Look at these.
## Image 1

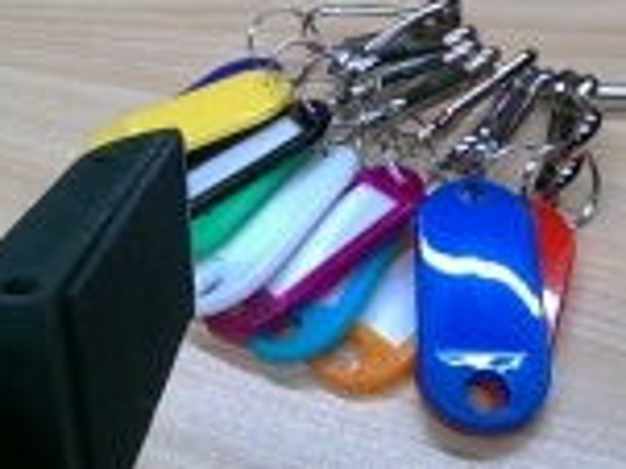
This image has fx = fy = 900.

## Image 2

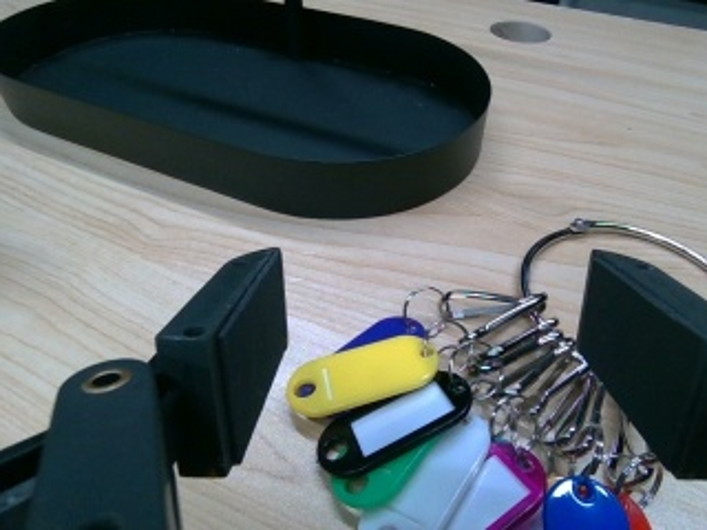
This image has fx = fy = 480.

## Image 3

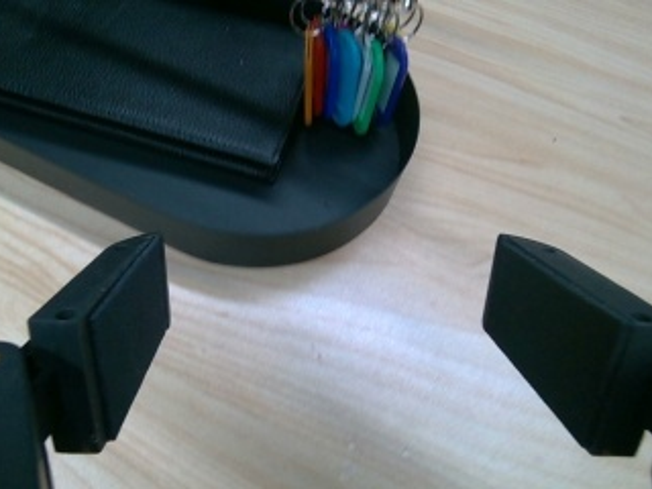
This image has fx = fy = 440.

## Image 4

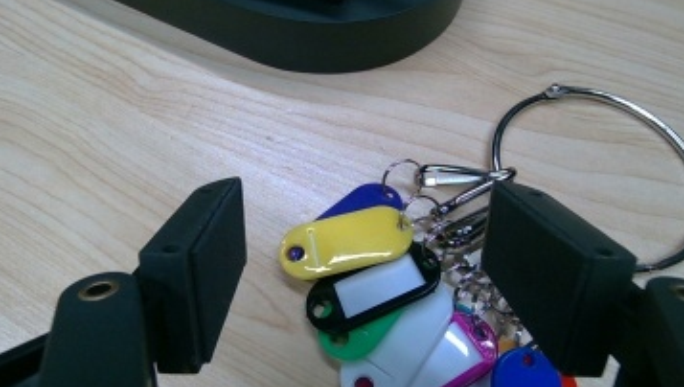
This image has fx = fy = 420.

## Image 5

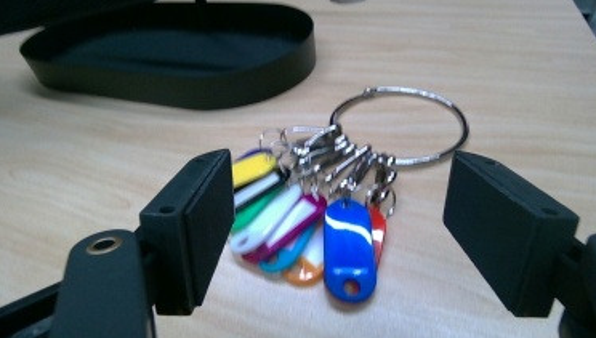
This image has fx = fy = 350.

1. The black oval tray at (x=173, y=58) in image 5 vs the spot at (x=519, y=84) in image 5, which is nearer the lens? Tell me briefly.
the spot at (x=519, y=84) in image 5
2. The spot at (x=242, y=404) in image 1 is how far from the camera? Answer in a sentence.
I'd say 15.6 cm.
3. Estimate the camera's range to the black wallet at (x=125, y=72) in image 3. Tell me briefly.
20.9 cm or so.
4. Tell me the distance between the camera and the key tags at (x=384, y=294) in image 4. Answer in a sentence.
It's about 13.6 cm away.
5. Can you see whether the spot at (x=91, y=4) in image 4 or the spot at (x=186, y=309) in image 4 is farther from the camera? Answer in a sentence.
The spot at (x=91, y=4) in image 4 sits farther back.
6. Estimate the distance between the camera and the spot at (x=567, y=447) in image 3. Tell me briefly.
Maybe 17.6 cm.
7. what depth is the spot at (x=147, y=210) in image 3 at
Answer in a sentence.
I'd estimate 17.0 cm.
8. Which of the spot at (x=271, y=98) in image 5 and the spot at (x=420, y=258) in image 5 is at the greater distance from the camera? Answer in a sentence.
The spot at (x=271, y=98) in image 5 is deeper.
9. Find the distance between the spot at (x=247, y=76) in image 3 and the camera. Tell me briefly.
22.1 cm or so.
